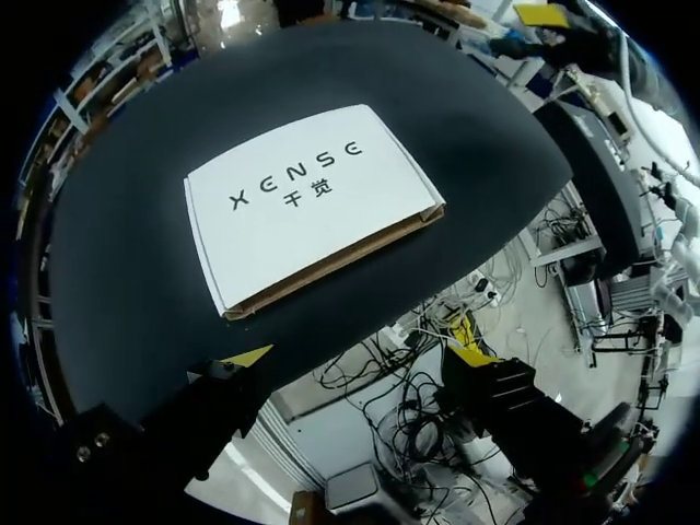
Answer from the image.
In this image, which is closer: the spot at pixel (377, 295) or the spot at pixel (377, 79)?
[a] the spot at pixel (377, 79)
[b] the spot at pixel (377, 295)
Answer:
b
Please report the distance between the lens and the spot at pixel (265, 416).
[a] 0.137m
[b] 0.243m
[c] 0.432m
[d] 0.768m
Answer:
d
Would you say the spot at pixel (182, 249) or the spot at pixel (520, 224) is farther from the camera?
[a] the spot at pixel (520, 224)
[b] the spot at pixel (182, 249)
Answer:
a
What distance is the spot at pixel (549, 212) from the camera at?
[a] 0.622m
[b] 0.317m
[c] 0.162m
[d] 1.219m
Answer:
d
